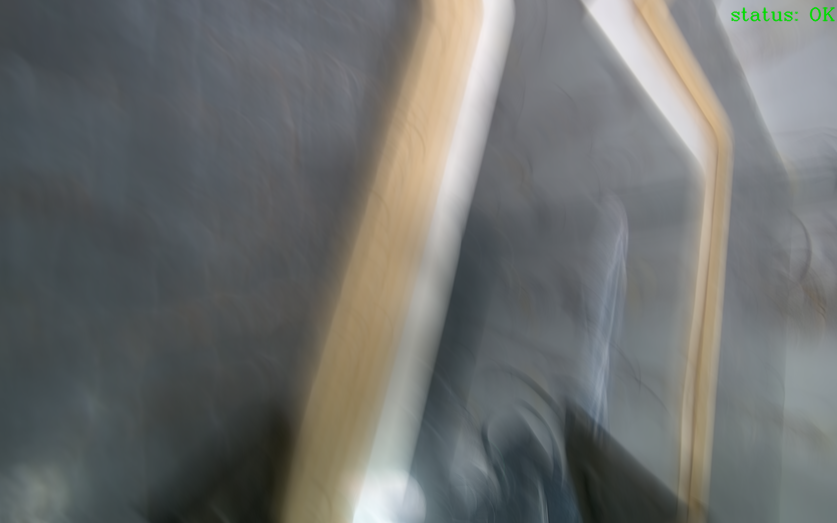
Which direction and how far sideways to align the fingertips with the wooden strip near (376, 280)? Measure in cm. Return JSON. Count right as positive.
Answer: {"right_cm": -1.6}
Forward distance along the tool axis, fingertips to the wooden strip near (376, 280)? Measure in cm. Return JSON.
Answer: {"estimate_cm": 2.0}
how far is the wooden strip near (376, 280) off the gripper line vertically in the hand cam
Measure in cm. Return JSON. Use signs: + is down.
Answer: {"down_cm": -3.9}
